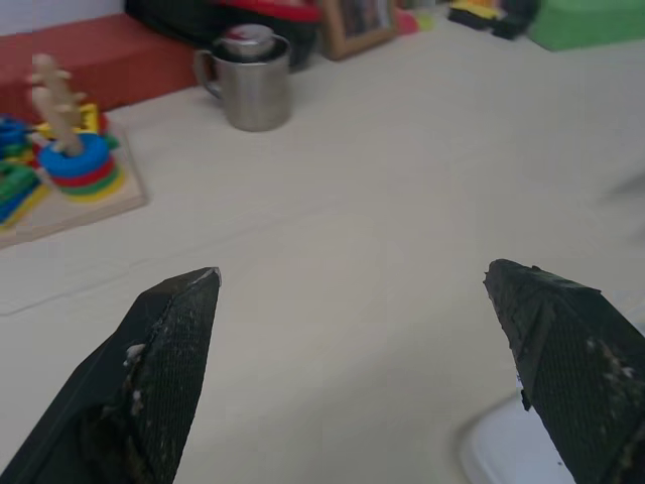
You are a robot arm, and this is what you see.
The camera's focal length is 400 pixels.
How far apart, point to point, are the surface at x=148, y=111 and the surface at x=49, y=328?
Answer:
0.261 meters
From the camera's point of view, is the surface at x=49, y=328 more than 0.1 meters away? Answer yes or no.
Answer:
yes
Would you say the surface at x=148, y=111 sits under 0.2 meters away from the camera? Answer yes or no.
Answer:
no
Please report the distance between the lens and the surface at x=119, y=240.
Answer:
0.299 meters
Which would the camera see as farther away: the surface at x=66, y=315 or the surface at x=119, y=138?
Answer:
the surface at x=119, y=138
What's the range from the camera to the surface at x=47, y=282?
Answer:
0.272 meters
